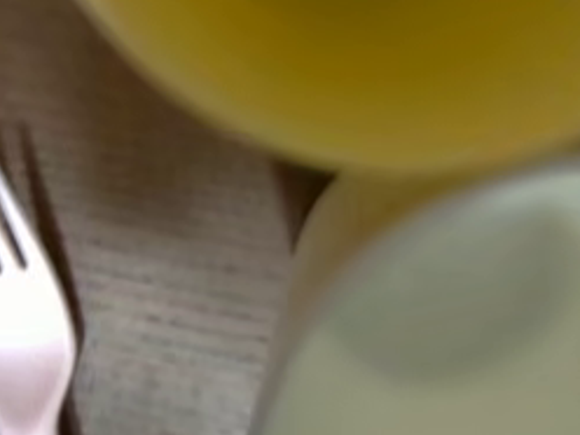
Operator: Tell me the distance between the camera and the spot at pixel [239, 104]. Answer in millimetres.
Robot: 68 mm.
Operator: What's the depth of the spot at pixel [363, 43] in this frame in millimetres?
Robot: 143 mm.
Operator: Work out how far the spot at pixel [85, 337] is from the spot at pixel [115, 99]. Answer in millimetres.
Robot: 51 mm.
Operator: Let me know the depth of the spot at pixel [468, 277]. Answer in millimetres.
Robot: 162 mm.
Operator: Can you measure the spot at pixel [363, 43] to the spot at pixel [153, 108] in millimetres?
Robot: 42 mm.
Operator: Find the distance between the spot at pixel [29, 321] and the camera. Answer in millimetres.
Robot: 153 mm.
Operator: Distance of the spot at pixel [115, 99] from the lens in millimetres?
Robot: 148 mm.
Operator: Need depth of the spot at pixel [85, 337] from the camera. Answer in millimetres.
Robot: 160 mm.
